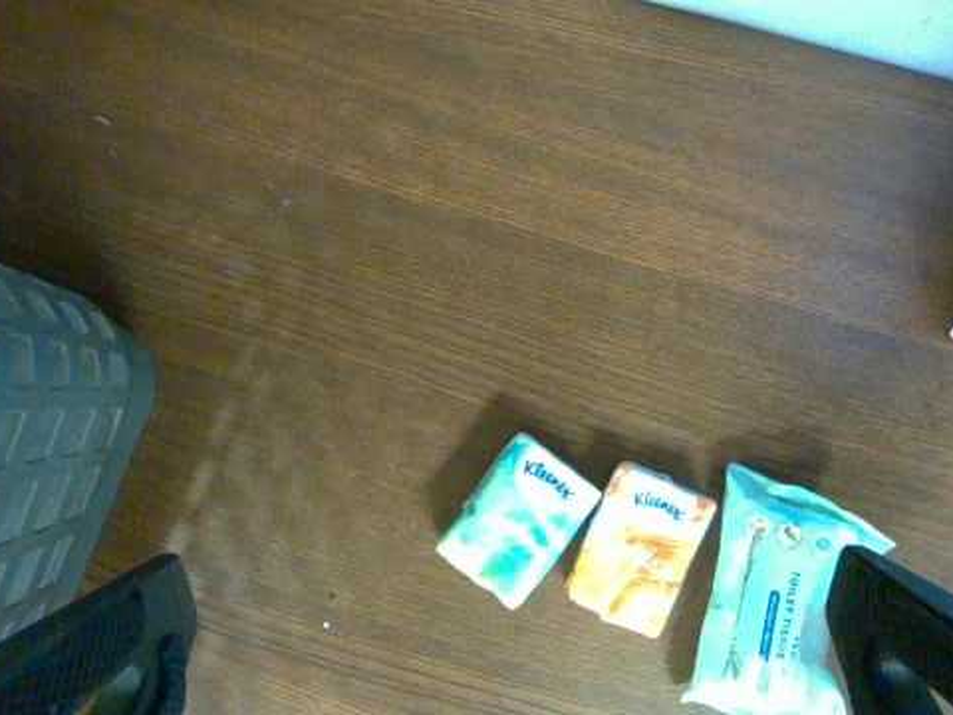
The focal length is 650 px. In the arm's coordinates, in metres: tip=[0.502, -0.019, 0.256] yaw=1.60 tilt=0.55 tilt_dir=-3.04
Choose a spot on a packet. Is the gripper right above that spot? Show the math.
Packet: at (529, 505)
Spot straight below the gripper: (535, 469)
Error right in the image ≈ -0.004 m
Error up in the image ≈ -0.019 m
Image right, in the arm's axes = (cos(yaw), sin(yaw)) = (cos(1.60), sin(1.60)) = (-0.029, 1.000)
Image up, in the arm's axes = (-sin(yaw), cos(yaw)) = (-1.000, -0.029)
Move = error right × image right + error up × image up = -0.004 × (-0.029, 1.000) + (-0.019) × (-1.000, -0.029) = (0.019, -0.003) m
Goal = tip + move = (0.502, -0.019) + (0.019, -0.003) = (0.521, -0.022) m
Distance to move = √(0.019² + (-0.003)²) = 0.019 m
Lined up (within 0.02 m)? 0.019 < 0.02, so yes
